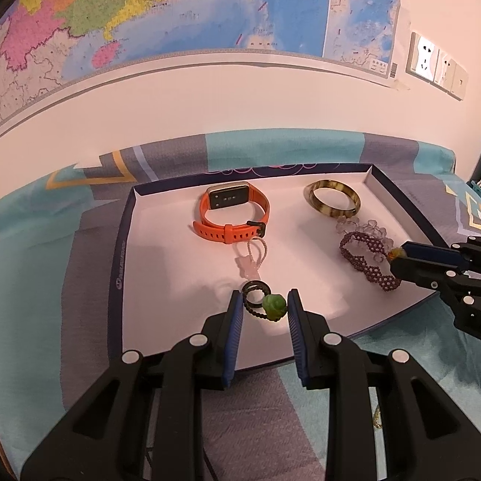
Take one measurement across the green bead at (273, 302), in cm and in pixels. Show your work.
Real span ~ 1.4 cm
Edge pixels: (269, 294), (281, 318)
Span in pixels = sqrt((281 - 269)**2 + (318 - 294)**2) = 27 px
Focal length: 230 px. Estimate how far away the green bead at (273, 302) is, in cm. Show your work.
Distance = focal length * real span / span in pixels = 230 * 1.4 / 27 = 11.9 cm
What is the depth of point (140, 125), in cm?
22.9
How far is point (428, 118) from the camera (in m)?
0.35
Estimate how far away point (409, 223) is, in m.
0.23
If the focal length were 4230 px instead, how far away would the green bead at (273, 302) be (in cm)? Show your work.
Distance = focal length * real span / span in pixels = 4230 * 1.4 / 27 = 219.3 cm
